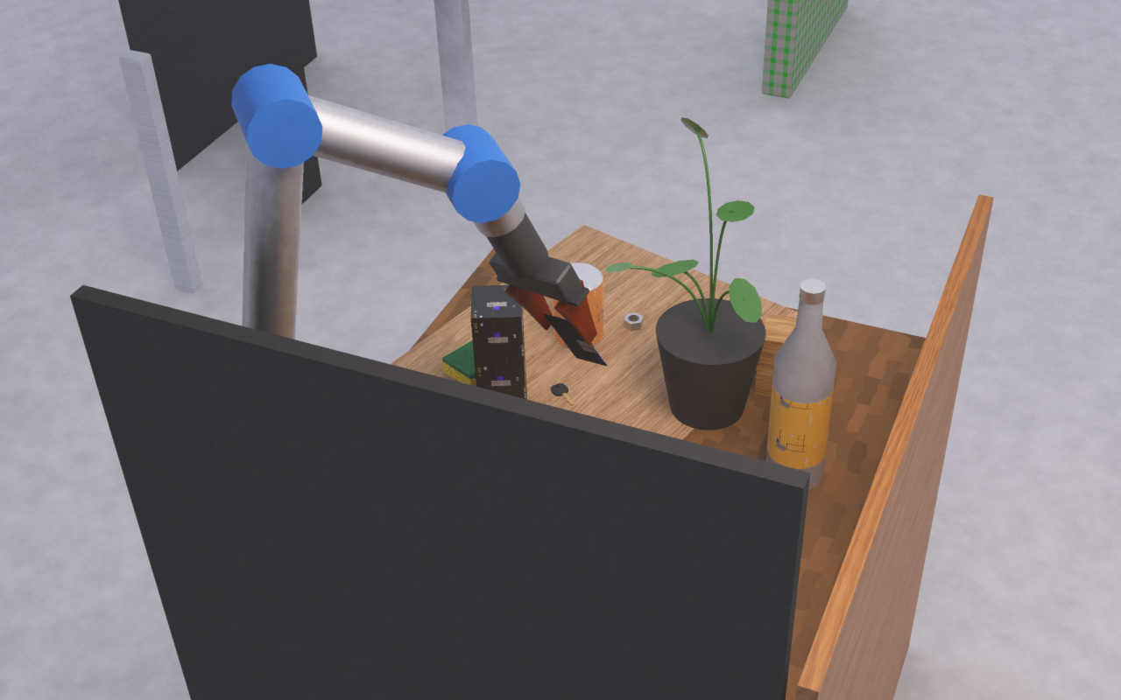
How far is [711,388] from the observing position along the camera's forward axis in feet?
6.116

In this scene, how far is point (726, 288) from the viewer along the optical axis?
218.9 cm

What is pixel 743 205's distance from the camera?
174.8 cm

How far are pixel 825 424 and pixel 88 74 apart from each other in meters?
3.262

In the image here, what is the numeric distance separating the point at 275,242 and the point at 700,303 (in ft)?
2.311

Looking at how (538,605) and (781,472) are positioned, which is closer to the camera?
(781,472)

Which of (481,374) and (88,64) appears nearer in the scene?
(481,374)

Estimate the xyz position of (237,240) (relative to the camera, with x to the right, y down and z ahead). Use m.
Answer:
(-0.821, -0.280, 3.586)

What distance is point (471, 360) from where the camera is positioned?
2.021 meters

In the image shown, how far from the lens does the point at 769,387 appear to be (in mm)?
1975

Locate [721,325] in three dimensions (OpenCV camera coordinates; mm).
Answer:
(216, -34, 1896)

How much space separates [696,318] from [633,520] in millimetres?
709

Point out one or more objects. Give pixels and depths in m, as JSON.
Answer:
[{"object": "bottle", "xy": [803, 390], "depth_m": 1.729}, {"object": "box", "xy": [498, 341], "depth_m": 1.850}]

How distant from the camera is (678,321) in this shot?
6.251 feet

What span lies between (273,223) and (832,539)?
2.647 ft

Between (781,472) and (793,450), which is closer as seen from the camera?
(781,472)

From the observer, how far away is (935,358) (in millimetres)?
1647

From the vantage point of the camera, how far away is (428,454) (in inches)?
51.14
